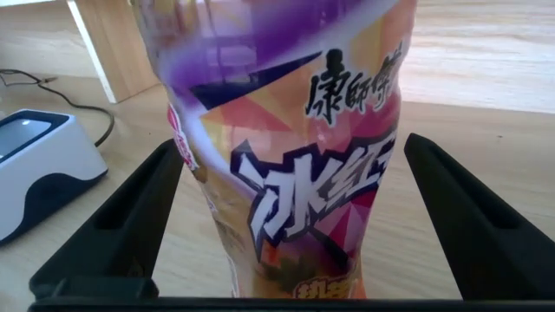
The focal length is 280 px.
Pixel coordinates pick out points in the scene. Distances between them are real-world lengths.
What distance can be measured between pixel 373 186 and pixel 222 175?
40mm

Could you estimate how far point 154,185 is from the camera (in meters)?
0.09

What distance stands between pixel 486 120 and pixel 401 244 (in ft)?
0.71

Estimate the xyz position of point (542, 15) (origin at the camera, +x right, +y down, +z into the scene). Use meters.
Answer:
(0.263, -0.139, 0.278)

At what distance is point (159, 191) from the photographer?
93 mm

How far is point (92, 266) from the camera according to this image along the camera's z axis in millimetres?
64

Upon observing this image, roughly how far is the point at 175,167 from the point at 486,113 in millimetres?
363

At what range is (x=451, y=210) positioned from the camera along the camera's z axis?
0.09 m

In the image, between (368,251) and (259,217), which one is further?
(368,251)

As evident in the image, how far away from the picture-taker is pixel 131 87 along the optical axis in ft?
1.66

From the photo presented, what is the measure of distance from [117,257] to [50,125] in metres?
0.25

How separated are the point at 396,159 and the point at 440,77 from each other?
144mm

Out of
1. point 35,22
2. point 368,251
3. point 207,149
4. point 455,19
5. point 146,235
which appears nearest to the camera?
point 207,149

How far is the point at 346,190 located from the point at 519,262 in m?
0.04

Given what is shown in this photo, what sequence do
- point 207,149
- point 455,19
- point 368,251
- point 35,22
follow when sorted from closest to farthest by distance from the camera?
point 207,149 < point 368,251 < point 455,19 < point 35,22

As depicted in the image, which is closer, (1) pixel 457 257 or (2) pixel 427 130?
(1) pixel 457 257

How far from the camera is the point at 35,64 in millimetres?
717

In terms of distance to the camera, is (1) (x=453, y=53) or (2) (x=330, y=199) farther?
(1) (x=453, y=53)

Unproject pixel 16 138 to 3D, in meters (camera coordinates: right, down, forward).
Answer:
(-0.231, -0.016, 0.250)

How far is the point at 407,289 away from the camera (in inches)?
6.66

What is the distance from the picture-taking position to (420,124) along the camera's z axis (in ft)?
1.06

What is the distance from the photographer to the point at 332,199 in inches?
2.74

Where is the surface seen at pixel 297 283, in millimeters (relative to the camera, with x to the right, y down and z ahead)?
(7, 40, 88)
